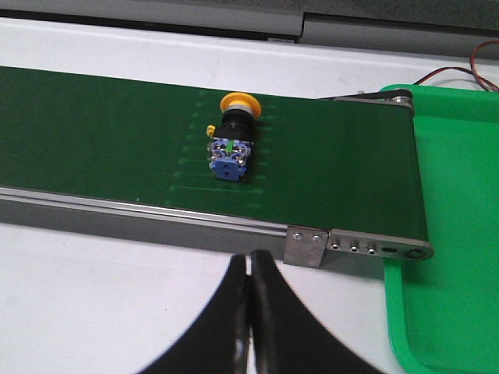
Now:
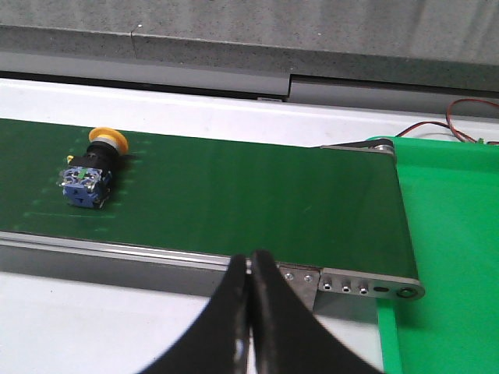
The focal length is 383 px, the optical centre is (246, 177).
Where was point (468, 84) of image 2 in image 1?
[497, 25]
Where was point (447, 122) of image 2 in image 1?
[470, 68]
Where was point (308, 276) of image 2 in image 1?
[316, 237]
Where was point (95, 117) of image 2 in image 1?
[98, 62]
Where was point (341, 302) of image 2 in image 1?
[348, 259]
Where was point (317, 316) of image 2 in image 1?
[324, 271]
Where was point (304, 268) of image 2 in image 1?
[313, 229]
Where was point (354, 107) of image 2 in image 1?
[372, 49]
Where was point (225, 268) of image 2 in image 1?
[234, 227]
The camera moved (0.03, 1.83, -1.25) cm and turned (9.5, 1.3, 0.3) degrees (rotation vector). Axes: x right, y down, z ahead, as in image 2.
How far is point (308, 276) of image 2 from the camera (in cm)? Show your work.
Same point in image 1: (316, 237)
Lens distortion: small
With the camera's turn undone = (316, 237) rotated by (-9.5, -1.3, -0.3) degrees = (310, 304)
Parallax in y = 304 - 276 = 28 px
Pixels from centre = 304 - 177 = 127 px
Depth = (focal length * move down - pixels from centre * move ahead) / parallax = (383 * 1.83 - 127 * (-1.25)) / 28 = (700.89 - (-158.75)) / 28 = 859.64 / 28 = 30.7 cm
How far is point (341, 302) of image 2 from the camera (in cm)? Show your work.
Same point in image 1: (348, 259)
Lens distortion: small
With the camera's turn undone = (348, 259) rotated by (-9.5, -1.3, -0.3) degrees = (344, 327)
Parallax in y = 327 - 302 = 25 px
Pixels from centre = 327 - 177 = 150 px
Depth = (focal length * move down - pixels from centre * move ahead) / parallax = (383 * 1.83 - 150 * (-1.25)) / 25 = (700.89 - (-187.5)) / 25 = 888.39 / 25 = 35.5 cm
